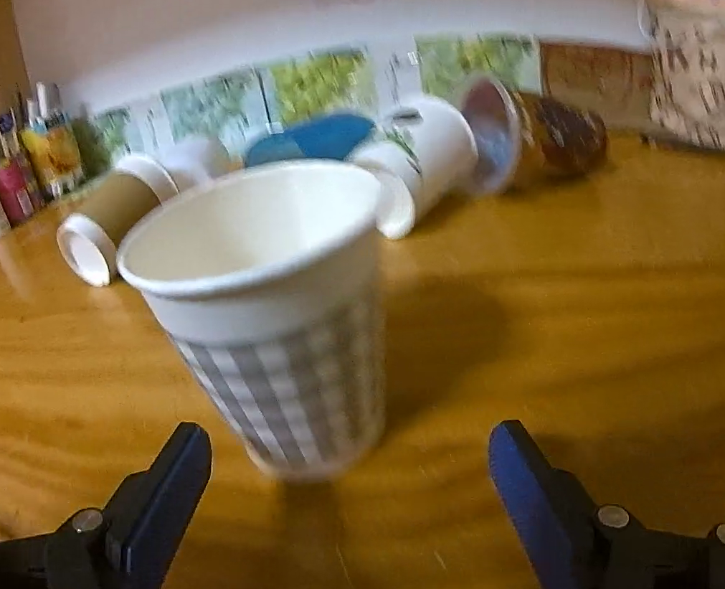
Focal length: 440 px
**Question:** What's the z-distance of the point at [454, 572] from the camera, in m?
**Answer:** Somewhere near 0.102m.

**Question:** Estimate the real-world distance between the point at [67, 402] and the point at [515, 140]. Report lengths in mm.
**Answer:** roughly 289mm

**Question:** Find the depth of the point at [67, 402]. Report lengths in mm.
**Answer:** 179mm.

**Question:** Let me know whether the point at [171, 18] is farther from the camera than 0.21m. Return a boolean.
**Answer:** True

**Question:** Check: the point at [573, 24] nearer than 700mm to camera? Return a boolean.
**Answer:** True

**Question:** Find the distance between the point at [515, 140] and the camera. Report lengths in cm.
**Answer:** That's 24.9cm.

